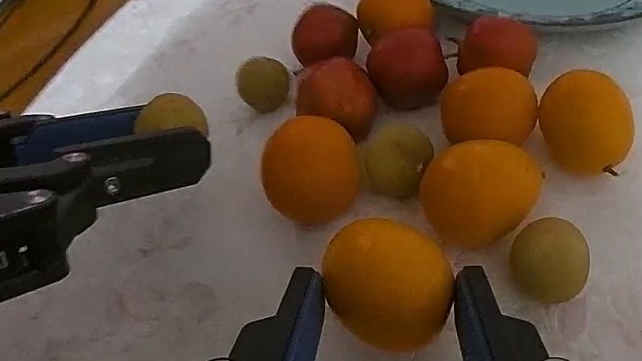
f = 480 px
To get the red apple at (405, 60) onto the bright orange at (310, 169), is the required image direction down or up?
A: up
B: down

B: down

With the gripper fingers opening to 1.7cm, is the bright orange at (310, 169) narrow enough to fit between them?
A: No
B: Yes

A: No

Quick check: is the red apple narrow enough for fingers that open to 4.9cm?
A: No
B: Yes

B: Yes

